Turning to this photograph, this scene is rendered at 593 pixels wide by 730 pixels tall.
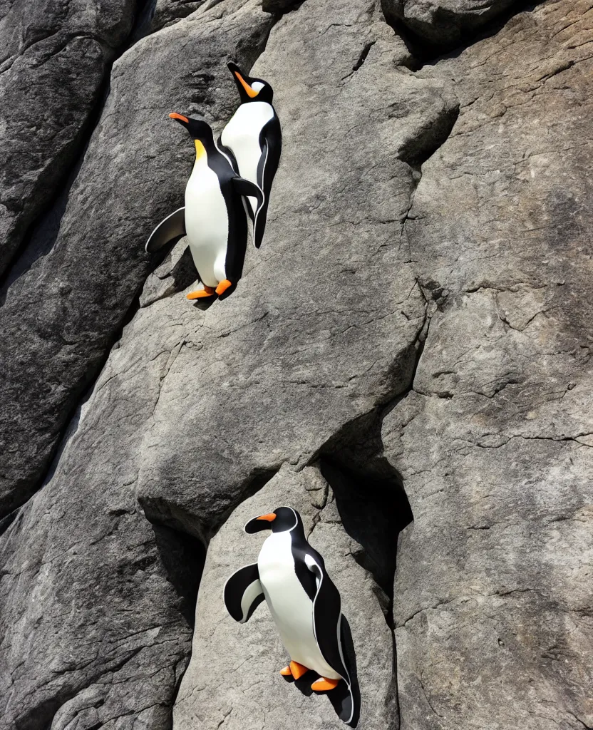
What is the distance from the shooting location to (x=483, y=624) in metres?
2.75

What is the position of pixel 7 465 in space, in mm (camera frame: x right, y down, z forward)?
(-1701, 589, 4285)

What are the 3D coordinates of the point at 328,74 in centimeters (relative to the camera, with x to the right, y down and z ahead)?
(18, -162, 405)

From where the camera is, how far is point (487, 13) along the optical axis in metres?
3.70

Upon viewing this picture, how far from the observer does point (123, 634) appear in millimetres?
3541

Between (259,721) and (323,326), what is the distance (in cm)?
174

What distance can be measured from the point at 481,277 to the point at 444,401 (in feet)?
1.92

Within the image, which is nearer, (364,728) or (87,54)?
(364,728)

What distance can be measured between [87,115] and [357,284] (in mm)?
2496

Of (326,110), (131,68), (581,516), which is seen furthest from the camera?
(131,68)

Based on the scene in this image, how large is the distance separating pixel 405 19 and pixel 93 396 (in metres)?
2.73

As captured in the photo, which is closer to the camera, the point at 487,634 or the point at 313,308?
the point at 487,634

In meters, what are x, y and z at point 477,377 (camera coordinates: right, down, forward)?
(0.77, 0.05, 3.10)

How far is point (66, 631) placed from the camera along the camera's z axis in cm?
357

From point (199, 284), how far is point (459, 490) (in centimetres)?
191

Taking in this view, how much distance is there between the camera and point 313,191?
12.4ft

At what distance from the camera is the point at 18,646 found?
3721 millimetres

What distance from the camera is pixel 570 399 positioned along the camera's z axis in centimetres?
290

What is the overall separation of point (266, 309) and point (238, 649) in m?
1.59

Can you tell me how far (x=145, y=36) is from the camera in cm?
501

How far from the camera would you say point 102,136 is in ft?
15.3

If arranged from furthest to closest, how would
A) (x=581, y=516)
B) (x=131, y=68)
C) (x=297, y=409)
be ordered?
1. (x=131, y=68)
2. (x=297, y=409)
3. (x=581, y=516)

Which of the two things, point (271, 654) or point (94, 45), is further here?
point (94, 45)
